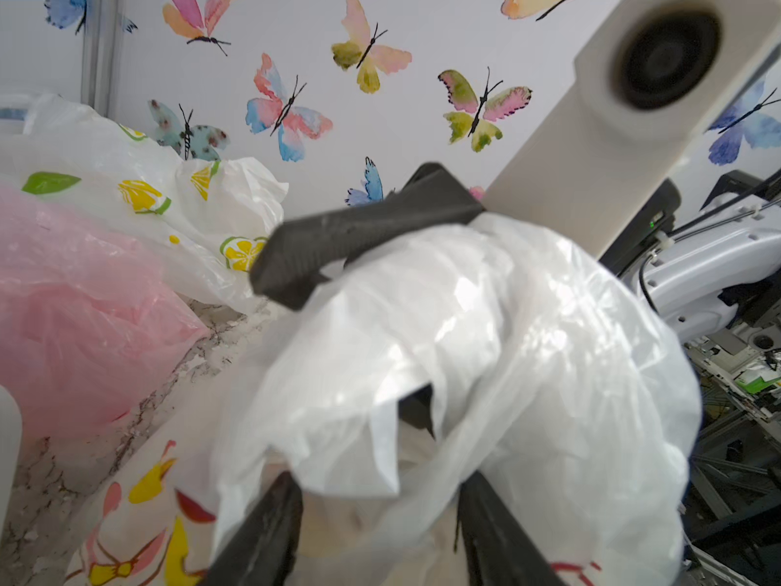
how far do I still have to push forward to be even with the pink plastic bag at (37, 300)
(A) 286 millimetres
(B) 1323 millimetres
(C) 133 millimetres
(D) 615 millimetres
(C)
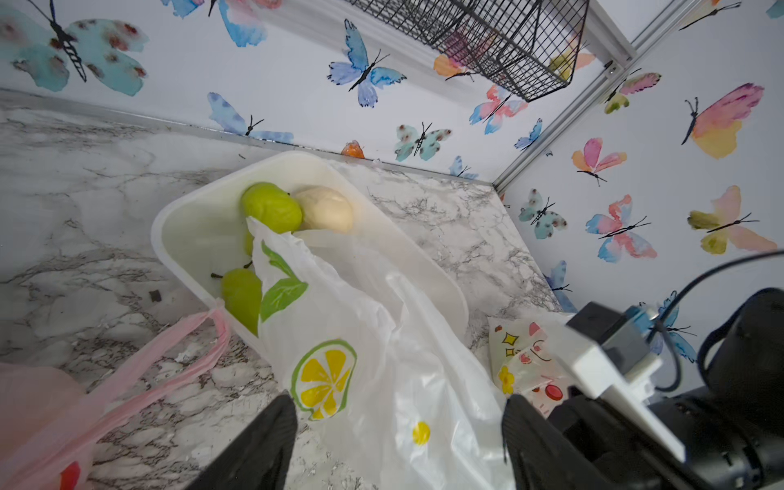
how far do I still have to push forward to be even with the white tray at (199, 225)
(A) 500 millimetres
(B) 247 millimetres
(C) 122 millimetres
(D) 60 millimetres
(B)
